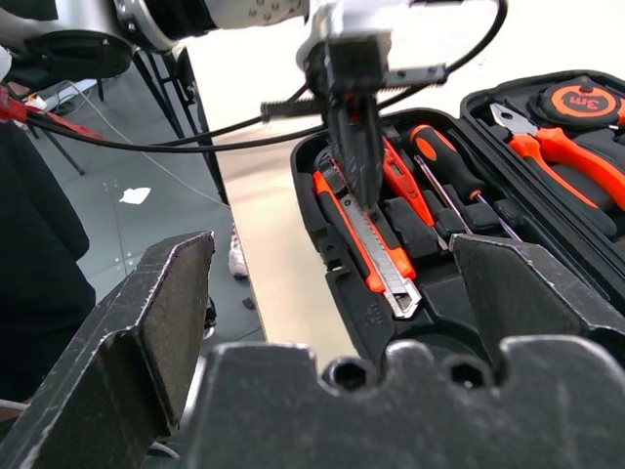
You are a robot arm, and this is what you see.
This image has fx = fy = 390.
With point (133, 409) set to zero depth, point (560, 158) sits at 0.215 meters.
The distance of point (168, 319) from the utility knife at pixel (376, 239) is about 0.187 meters.
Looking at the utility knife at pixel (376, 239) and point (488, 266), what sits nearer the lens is point (488, 266).
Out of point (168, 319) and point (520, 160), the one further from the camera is point (520, 160).
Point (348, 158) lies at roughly 0.249 meters from the camera.
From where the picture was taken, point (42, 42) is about 0.254 meters away.
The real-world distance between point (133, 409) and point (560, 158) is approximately 0.312 meters.
